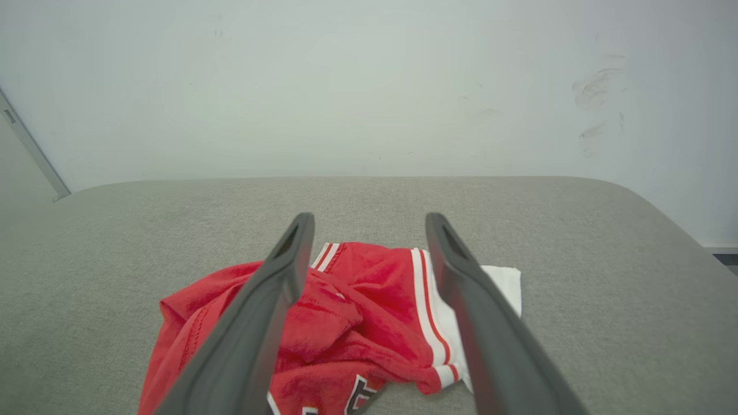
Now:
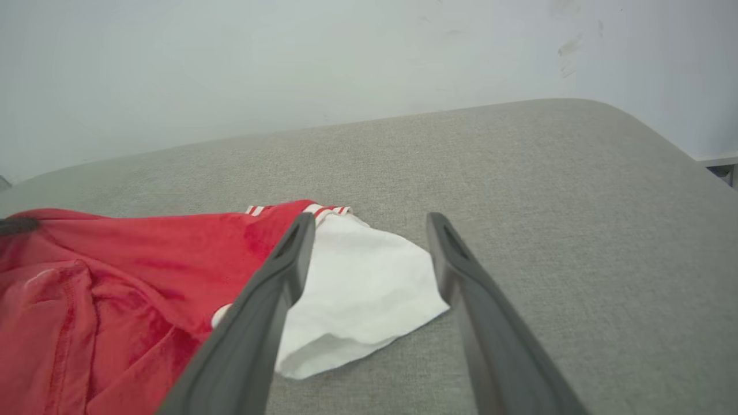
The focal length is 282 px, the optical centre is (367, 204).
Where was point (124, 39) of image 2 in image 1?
[207, 83]
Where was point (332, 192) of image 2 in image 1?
[378, 239]
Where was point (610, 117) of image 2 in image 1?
[628, 201]
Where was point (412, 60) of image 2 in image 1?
[449, 129]
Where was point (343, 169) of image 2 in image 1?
[387, 219]
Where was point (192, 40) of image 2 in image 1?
[264, 92]
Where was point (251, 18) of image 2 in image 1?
[317, 80]
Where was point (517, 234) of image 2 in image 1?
[540, 296]
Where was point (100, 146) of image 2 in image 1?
[160, 166]
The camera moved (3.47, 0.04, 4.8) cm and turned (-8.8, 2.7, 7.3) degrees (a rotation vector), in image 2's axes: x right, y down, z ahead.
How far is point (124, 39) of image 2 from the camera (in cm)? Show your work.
Match in image 1: (207, 83)
Lens distortion: too large to triangulate
Estimated depth ~ 50.0 cm
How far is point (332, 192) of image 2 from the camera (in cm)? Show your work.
Match in image 1: (378, 239)
Lens distortion: small
Without the rotation = (378, 239) rotated by (8.8, -2.7, -7.3) degrees = (366, 195)
Disparity in x = 366 - 332 = 34 px
Pixels from centre = 366 - 367 = -1 px
Depth = (focal length * move right - pixels from centre * move ahead) / disparity = (282 * 3.47 - (-1) * 4.8) / 34 = (978.54 - (-4.8)) / 34 = 983.34 / 34 = 28.9 cm
